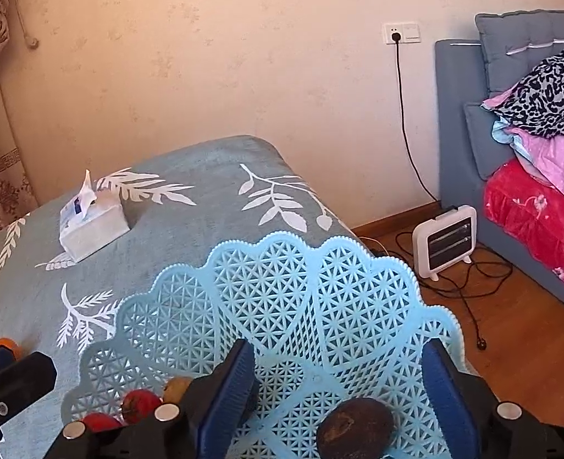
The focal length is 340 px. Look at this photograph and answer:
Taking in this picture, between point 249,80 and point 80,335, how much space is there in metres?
1.06

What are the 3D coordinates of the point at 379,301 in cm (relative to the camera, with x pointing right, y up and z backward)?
(5.2, -3.9, -17.5)

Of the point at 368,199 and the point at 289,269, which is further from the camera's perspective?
the point at 368,199

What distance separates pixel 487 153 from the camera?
1160mm

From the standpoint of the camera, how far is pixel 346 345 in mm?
186

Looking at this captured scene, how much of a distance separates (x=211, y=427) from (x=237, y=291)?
0.15 meters

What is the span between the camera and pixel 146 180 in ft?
1.79

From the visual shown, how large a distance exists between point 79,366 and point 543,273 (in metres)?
1.37

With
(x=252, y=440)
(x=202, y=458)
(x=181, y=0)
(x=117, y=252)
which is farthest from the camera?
(x=181, y=0)

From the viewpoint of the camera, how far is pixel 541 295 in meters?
1.01

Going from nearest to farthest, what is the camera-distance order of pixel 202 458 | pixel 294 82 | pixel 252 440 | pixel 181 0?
pixel 202 458 → pixel 252 440 → pixel 181 0 → pixel 294 82

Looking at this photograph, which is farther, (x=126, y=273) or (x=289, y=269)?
(x=126, y=273)

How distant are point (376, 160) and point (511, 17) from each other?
919mm

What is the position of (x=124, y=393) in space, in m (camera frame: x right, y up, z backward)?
(-0.104, -0.098, -0.179)

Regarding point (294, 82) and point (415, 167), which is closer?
point (294, 82)

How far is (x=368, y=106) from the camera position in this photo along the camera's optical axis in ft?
4.18

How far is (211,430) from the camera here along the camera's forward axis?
0.07 meters

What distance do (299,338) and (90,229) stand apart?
32.1cm

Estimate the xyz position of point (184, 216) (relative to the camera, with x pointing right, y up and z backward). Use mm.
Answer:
(-122, 18, -414)

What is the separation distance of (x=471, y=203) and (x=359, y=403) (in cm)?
142.3

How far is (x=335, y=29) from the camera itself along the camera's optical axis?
1.11 meters

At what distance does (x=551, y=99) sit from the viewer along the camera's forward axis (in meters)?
0.91

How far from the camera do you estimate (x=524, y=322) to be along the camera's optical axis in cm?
94.4
